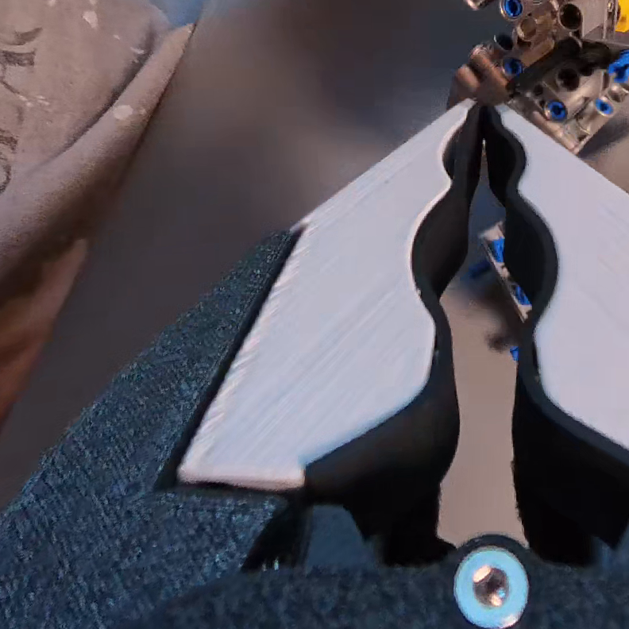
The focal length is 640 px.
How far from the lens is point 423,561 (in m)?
0.201

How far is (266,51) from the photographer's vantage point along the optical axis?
0.306m

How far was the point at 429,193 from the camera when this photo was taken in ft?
0.334

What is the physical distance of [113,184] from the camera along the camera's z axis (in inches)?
12.22

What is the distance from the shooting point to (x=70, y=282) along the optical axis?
0.313 meters

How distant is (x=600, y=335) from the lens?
75mm

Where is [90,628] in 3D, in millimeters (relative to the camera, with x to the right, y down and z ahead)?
(-16, 24, 66)

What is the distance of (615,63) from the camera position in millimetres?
154

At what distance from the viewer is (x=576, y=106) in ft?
0.534

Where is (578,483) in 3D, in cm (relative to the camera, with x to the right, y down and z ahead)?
(3.0, 1.8, 7.1)

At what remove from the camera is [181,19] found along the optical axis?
35.4cm
